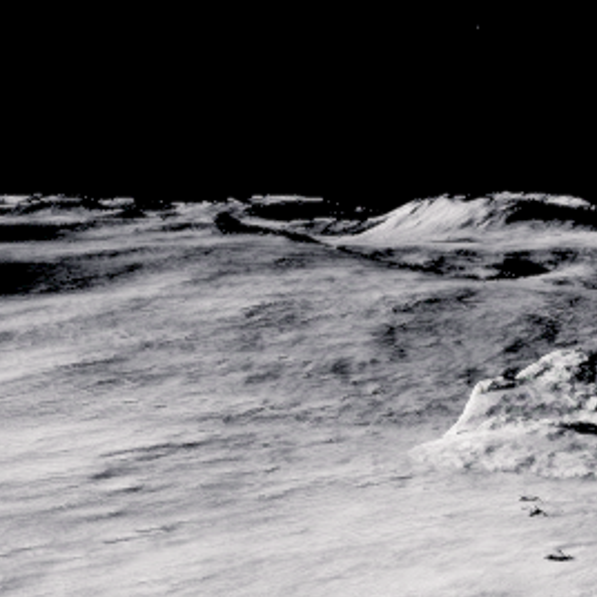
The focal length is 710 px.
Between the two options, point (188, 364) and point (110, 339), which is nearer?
point (188, 364)

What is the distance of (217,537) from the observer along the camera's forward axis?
1855cm

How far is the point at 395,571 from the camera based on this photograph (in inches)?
560

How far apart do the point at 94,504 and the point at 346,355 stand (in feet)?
152

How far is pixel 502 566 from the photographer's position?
45.5 feet

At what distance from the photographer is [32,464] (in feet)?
105

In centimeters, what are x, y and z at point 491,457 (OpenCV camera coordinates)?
(864, 723, 3038)

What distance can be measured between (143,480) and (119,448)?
7.96m

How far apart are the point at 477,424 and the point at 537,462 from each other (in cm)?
1156

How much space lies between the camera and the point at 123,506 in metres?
23.4

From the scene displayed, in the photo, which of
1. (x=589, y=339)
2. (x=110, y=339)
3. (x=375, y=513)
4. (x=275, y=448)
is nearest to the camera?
(x=375, y=513)

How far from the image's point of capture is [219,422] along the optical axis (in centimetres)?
4364

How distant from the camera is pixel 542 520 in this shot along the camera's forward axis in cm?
1856

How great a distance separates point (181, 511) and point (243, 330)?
59.5 m

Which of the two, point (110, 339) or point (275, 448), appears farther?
point (110, 339)

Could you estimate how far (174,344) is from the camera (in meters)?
76.1

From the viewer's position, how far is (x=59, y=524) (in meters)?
21.3

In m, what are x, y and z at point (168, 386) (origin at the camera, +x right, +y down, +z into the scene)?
(-9.94, 7.35, 57.16)

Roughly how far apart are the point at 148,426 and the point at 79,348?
36589mm

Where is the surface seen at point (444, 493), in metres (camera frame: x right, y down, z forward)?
(5.14, 6.94, 23.90)

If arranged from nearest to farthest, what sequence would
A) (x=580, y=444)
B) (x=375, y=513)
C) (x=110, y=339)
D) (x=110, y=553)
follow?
(x=110, y=553)
(x=375, y=513)
(x=580, y=444)
(x=110, y=339)

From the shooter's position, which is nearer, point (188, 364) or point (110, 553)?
point (110, 553)

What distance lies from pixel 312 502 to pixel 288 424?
2014 cm
